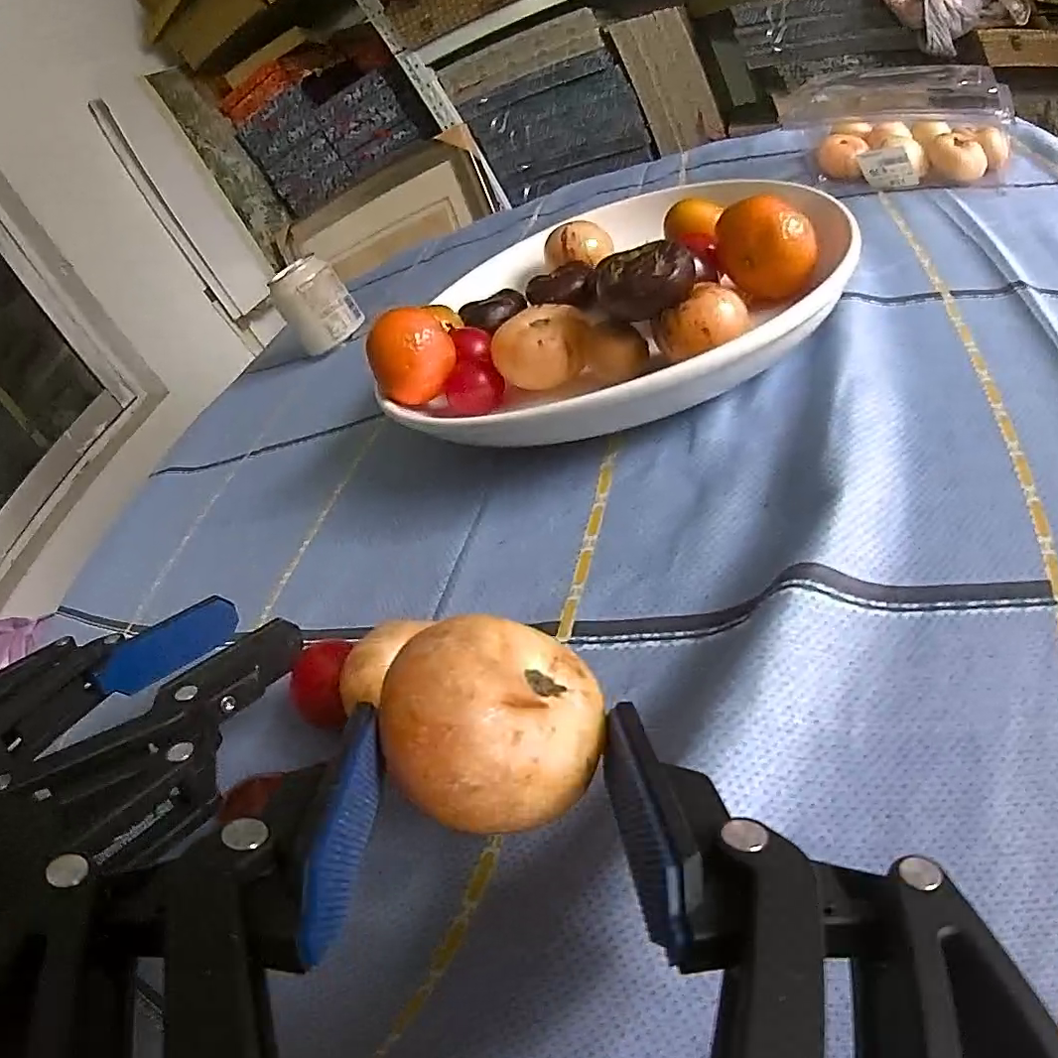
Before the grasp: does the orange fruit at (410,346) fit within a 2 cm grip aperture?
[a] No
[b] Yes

[a] No

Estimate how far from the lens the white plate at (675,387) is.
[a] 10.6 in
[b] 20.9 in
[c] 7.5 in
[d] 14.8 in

[c] 7.5 in

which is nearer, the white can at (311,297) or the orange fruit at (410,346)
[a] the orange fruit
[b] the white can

[a] the orange fruit

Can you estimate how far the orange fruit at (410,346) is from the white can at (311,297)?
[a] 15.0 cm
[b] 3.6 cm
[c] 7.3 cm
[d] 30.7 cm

[d] 30.7 cm

